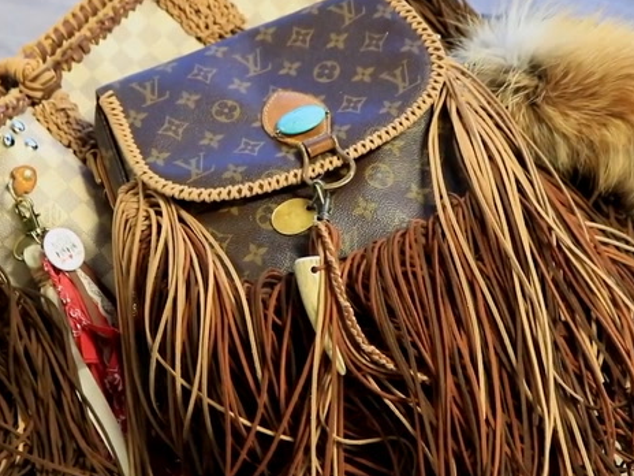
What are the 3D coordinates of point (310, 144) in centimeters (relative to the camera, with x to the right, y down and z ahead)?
(0, -6, 64)

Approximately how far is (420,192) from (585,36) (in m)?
0.18

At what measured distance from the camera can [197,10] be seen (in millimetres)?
772

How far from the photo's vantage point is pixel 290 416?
62 centimetres

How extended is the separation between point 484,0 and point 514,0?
0.47m

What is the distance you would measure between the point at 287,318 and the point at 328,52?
0.20 m

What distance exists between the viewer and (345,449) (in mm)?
637

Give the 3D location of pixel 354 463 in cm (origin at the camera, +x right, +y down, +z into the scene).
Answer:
(2, 15, 64)

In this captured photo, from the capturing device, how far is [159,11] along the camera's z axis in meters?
0.77

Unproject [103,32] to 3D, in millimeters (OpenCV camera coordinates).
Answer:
(-160, -154, 746)

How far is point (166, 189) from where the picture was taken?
64 cm

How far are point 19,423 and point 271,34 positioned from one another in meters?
0.32

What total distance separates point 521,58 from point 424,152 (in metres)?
0.11

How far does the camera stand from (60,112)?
72 cm

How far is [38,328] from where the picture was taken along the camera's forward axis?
673mm

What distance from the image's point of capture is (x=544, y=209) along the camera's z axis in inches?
25.5

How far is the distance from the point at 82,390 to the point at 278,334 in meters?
0.15

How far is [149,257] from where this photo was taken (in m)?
0.63
